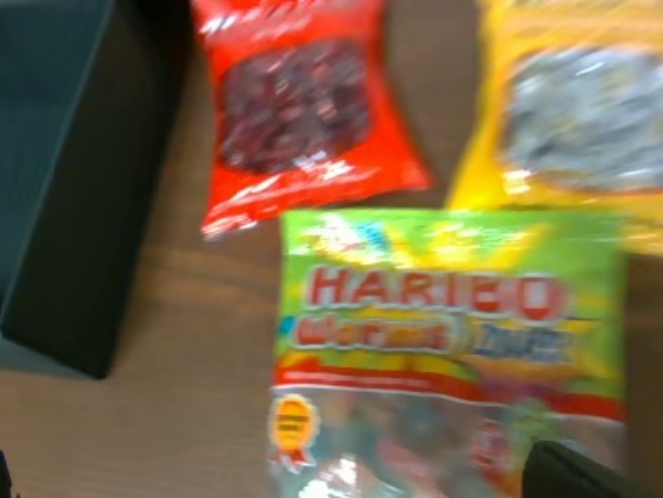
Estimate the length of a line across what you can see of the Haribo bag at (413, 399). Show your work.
True size ≈ 13.6 cm
Endpoints: (273, 398), (621, 401)
Size in the image = √((621 − 273)² + (401 − 398)²) = 348 px
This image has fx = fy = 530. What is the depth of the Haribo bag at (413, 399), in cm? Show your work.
Depth = focal length × true size / size in the image = 530 × 13.6 / 348 = 20.7 cm
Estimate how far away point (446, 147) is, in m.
0.274
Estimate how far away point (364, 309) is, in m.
0.234
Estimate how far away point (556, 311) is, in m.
0.216
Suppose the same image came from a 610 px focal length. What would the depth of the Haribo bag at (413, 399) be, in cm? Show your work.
Depth = focal length × true size / size in the image = 610 × 13.6 / 348 = 23.8 cm
